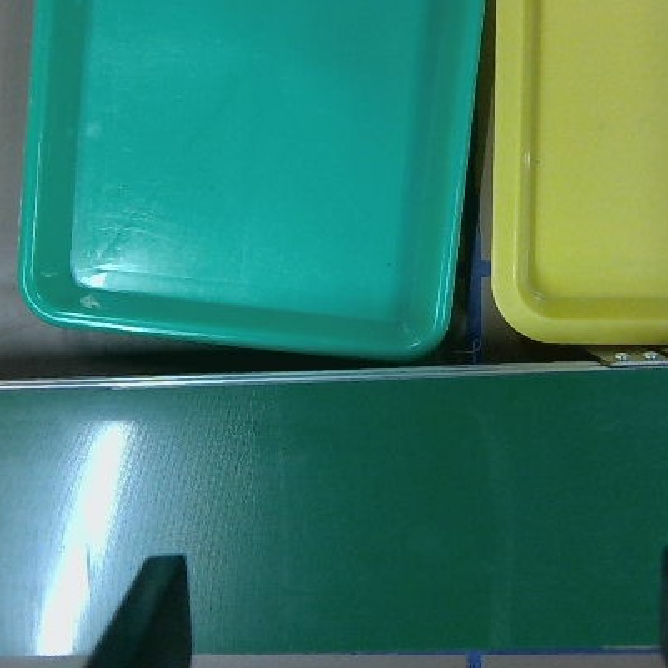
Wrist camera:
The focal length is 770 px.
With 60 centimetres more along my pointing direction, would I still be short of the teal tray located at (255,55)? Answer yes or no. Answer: No.
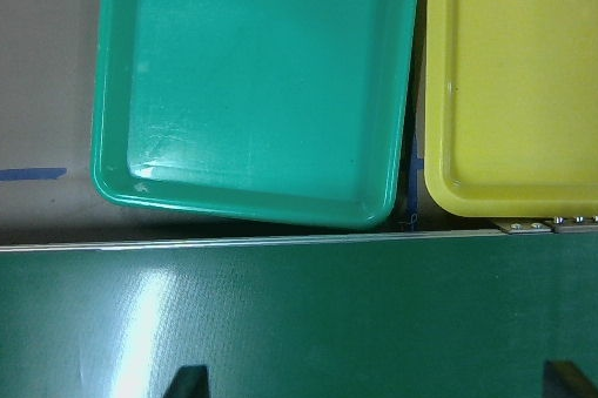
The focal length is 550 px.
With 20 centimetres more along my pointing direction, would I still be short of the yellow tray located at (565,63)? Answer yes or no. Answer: Yes.
